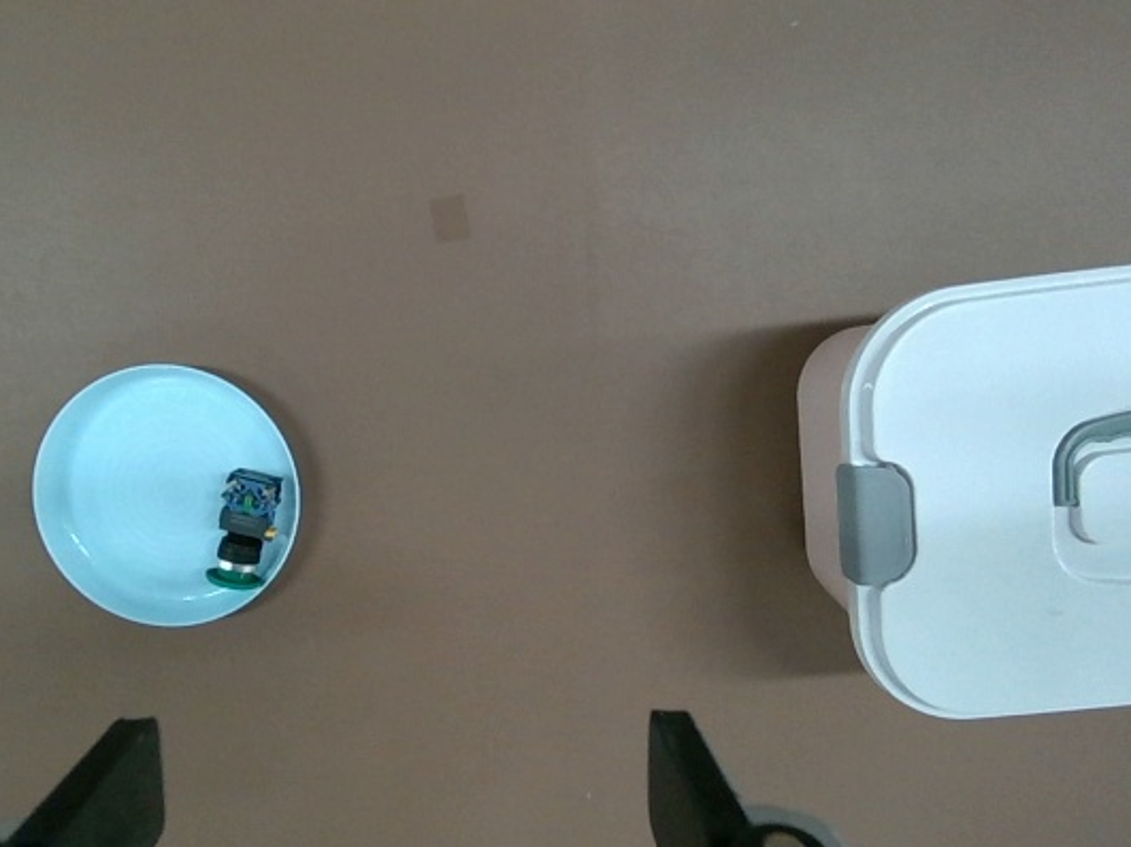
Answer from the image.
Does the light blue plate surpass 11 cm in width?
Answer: yes
